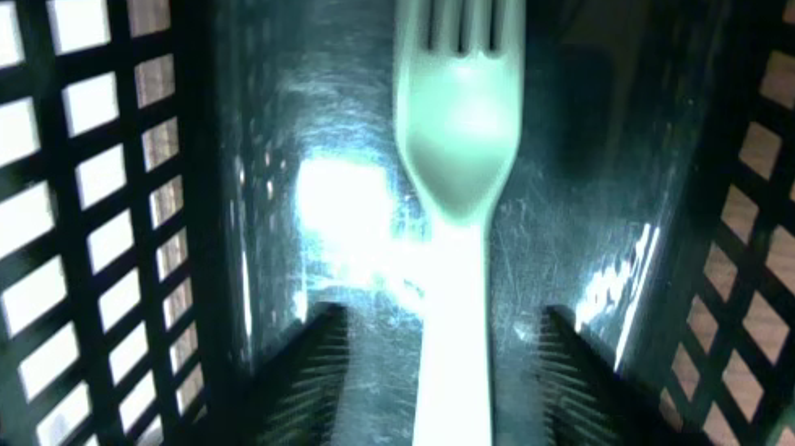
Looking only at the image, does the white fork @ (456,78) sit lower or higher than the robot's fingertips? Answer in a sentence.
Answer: In the image, the white fork @ (456,78) appears higher than the robot's fingertips.
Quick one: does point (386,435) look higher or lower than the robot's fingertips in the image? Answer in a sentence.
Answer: Point (386,435) is lower in the image.
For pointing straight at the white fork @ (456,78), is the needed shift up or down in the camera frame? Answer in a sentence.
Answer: Judging by the wrist camera, the tool tip reaches alignment with the white fork @ (456,78) by moving up.
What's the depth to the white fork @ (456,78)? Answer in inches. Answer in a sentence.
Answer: Relative to the camera, the white fork @ (456,78) sits at a depth of 3.7 inches.
